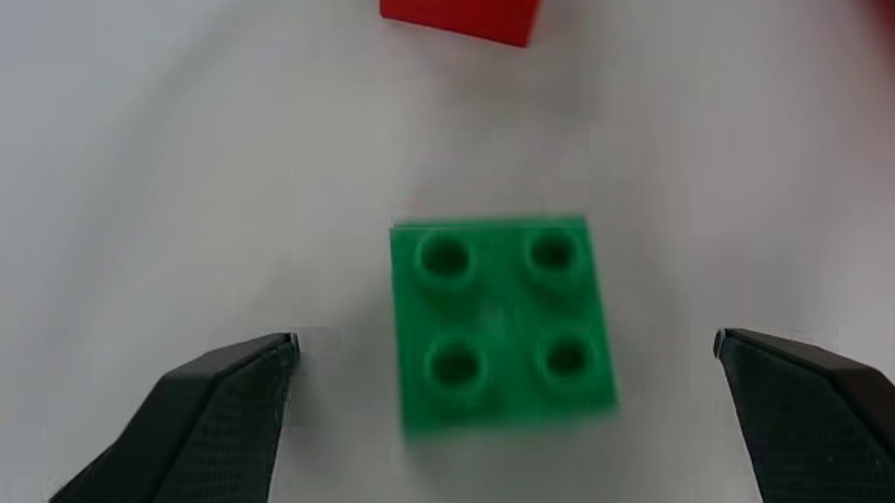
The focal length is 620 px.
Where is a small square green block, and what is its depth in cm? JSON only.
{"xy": [501, 341], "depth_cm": 9.0}
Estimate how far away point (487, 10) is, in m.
0.120
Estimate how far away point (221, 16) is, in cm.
12.0
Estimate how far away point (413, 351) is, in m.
0.090
